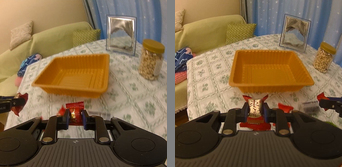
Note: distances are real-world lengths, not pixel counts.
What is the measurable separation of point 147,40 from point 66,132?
426mm

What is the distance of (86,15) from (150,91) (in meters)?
1.66

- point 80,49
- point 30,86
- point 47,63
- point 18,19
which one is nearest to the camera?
point 30,86

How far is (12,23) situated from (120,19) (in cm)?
176.6

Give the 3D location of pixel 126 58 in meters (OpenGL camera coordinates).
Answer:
(0.227, 0.134, -0.462)

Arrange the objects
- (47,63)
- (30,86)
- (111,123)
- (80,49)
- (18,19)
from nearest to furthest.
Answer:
(111,123)
(30,86)
(47,63)
(80,49)
(18,19)

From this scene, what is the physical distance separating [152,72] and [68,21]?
1.61 meters

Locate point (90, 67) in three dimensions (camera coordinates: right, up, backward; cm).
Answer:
(3.2, 7.2, -42.9)

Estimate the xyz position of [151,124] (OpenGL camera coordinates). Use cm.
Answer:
(19.0, -10.6, -19.5)

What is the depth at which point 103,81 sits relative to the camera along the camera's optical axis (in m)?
0.30

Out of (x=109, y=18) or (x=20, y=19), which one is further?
(x=20, y=19)

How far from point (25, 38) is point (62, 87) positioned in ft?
4.54

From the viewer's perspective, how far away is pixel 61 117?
9.3 centimetres

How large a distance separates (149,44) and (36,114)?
464 millimetres

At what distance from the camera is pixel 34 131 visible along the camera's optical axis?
0.205 feet

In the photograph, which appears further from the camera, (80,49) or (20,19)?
(20,19)

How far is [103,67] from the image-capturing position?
1.339 ft

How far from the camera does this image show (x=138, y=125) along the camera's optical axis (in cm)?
20.7

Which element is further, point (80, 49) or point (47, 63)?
point (80, 49)

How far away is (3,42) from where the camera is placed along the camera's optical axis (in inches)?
46.66

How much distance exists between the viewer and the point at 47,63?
578mm

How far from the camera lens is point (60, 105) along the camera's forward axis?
309 millimetres

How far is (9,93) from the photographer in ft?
3.41
